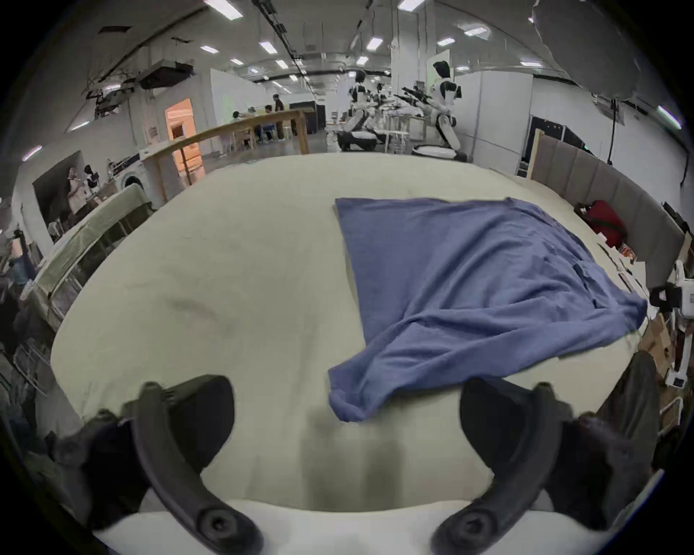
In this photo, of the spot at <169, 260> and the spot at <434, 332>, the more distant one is the spot at <169, 260>.
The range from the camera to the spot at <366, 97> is 255.4 centimetres.
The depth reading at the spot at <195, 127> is 403.8 centimetres.
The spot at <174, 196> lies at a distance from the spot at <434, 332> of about 281.9 centimetres.
